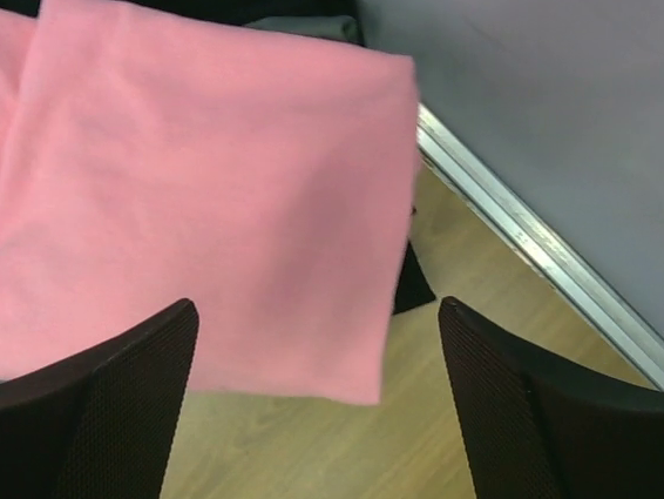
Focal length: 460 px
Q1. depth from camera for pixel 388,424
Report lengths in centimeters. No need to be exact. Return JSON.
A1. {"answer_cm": 31}

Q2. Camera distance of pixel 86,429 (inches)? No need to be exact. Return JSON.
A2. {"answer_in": 3}

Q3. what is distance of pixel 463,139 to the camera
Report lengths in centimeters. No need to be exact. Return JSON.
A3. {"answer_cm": 30}

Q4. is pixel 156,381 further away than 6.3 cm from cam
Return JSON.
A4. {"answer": true}

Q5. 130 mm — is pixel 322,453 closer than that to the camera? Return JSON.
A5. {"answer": false}

